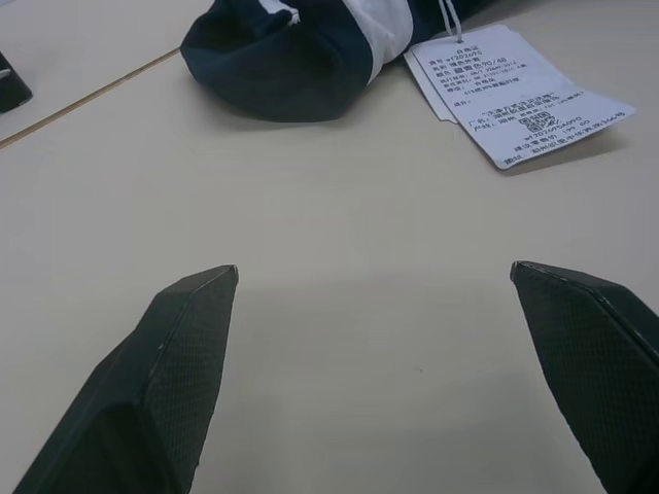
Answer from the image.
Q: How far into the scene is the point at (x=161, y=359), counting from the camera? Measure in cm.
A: 6.2 centimetres
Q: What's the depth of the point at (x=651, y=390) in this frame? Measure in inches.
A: 2.3 inches
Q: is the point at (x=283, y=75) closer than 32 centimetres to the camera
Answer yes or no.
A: yes
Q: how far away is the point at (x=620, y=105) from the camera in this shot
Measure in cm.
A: 16.9 centimetres
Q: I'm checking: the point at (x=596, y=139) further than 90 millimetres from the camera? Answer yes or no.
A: yes
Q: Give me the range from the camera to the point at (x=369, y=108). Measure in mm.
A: 207 millimetres
